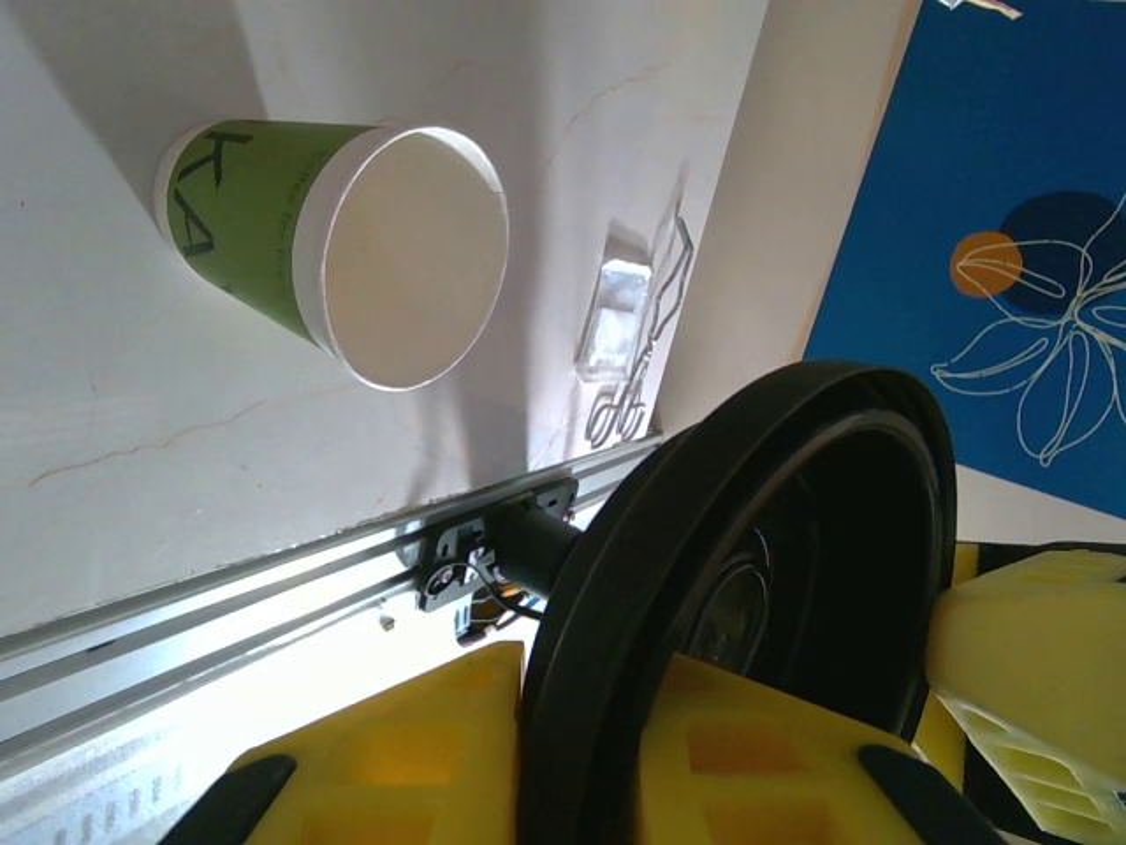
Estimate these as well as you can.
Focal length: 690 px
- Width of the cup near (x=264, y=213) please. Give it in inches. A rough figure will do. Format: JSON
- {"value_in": 3}
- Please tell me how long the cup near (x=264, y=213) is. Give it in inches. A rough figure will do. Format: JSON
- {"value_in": 5}
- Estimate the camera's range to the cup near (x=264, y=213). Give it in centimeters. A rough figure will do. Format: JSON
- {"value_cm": 21}
